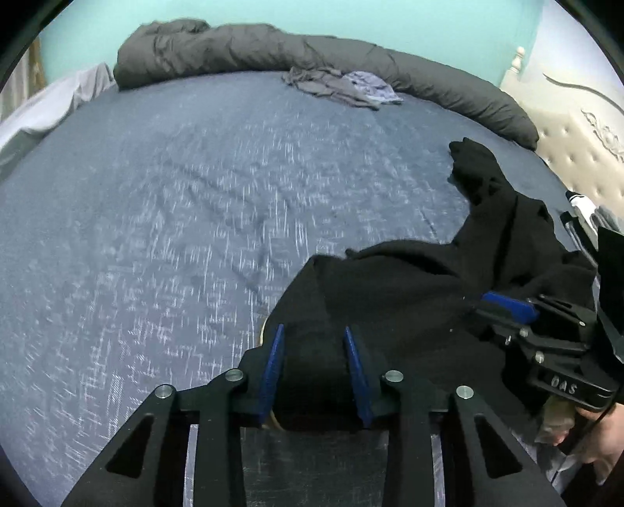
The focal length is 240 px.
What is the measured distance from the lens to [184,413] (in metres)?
0.06

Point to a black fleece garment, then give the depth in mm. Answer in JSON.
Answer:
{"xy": [421, 296], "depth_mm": 153}

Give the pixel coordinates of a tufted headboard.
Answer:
(584, 156)

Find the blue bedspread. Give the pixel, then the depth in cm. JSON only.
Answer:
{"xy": [195, 203], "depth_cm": 20.5}

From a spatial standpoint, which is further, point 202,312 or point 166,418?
point 202,312

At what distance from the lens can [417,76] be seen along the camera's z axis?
22.40 inches

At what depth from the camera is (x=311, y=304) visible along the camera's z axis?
0.14 metres

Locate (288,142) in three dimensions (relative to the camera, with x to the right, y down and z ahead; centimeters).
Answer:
(-3.3, -16.8, 29.6)

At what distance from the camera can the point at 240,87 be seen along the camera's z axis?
43.6 cm

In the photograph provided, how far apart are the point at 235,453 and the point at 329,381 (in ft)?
0.21

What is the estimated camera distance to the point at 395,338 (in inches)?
5.45

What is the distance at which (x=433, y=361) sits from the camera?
13.4cm

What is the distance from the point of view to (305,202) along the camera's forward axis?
0.757ft

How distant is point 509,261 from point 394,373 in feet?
0.68

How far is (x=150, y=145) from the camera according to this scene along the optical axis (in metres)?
0.26

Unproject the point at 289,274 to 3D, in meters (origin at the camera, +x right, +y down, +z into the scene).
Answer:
(-0.018, 0.007, 0.188)

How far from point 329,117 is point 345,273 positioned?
1.142ft

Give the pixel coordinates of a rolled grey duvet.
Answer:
[312, 51]

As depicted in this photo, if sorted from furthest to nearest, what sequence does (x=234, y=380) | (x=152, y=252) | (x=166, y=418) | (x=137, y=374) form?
(x=152, y=252), (x=137, y=374), (x=234, y=380), (x=166, y=418)

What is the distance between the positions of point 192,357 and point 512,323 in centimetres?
23.2
